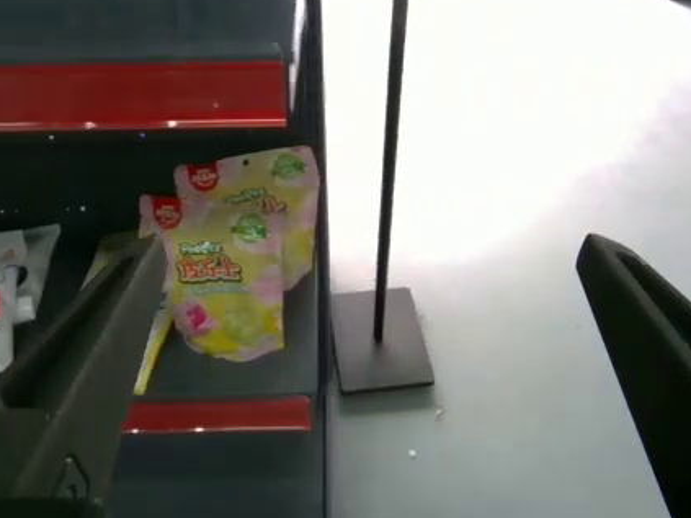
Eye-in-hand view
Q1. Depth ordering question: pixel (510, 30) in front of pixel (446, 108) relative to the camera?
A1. no

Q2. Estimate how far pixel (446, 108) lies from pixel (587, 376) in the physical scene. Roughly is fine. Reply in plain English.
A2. About 112 centimeters, straight-line.

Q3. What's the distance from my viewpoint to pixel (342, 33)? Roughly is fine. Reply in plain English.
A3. It's 233 centimeters away.

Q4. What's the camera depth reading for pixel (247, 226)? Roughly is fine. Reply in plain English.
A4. The camera is 59 centimeters from pixel (247, 226).

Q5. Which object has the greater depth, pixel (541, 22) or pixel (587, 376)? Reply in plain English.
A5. Pixel (541, 22) is the more distant one.

